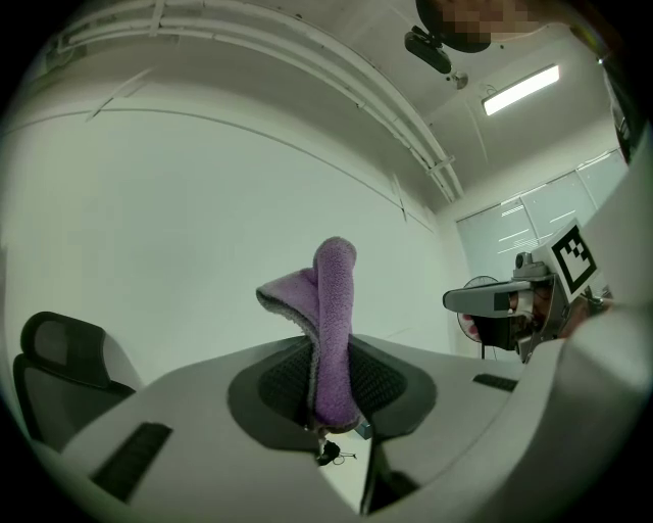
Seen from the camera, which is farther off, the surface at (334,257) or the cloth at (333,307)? The surface at (334,257)
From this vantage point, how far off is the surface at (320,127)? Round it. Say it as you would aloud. One hundred six centimetres
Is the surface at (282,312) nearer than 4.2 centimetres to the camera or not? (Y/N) N
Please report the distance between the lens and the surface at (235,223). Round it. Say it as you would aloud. Fifty-one centimetres
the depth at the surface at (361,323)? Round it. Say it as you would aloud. Seventy-two centimetres
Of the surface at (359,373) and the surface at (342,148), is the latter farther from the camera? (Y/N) Y
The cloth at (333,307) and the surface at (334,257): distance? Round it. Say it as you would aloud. Four centimetres
